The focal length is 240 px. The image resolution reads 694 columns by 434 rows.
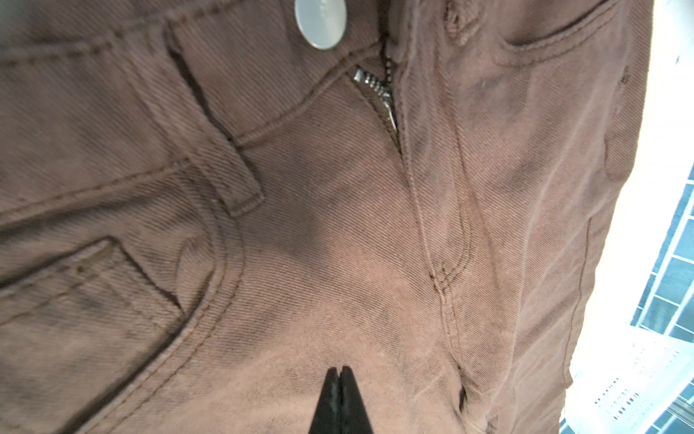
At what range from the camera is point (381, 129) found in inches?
4.49

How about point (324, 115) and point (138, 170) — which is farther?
point (324, 115)

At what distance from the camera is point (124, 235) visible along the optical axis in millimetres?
84

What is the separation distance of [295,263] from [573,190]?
0.779ft

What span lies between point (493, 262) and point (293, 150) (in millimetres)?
157

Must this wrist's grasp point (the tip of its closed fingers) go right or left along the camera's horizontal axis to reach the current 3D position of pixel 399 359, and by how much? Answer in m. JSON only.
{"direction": "right", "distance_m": 0.046}

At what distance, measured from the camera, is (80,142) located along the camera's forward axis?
0.072 metres

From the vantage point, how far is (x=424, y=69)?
0.360 feet

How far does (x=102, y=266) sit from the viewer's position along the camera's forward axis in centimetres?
8.4

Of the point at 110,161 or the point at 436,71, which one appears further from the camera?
the point at 436,71

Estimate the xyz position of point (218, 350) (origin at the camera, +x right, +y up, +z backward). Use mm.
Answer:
(-55, -49, -111)

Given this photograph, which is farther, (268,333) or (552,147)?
(552,147)

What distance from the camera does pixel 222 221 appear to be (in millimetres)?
97

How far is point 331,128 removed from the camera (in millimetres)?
105

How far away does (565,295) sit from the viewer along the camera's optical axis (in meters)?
0.303

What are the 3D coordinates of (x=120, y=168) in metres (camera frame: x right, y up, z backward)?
(-0.070, 0.020, -0.078)

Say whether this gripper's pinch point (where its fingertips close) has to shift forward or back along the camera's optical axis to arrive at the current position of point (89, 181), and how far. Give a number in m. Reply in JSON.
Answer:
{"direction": "back", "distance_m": 0.018}

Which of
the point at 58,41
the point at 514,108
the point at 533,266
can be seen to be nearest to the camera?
the point at 58,41

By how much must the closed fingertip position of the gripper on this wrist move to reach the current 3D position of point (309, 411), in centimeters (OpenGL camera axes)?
(-1.8, -5.5, -6.2)

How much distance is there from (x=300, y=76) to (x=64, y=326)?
119 millimetres

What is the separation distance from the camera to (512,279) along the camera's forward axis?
17.9cm

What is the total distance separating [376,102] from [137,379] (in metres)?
0.151

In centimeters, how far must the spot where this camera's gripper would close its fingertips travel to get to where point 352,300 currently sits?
5.0

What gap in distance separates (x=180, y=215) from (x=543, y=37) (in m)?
0.199

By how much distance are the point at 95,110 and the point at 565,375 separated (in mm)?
667

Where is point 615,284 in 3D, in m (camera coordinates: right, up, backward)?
(0.460, -0.075, -0.403)

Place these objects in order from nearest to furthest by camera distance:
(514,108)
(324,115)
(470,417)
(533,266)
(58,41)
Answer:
(58,41), (324,115), (514,108), (533,266), (470,417)
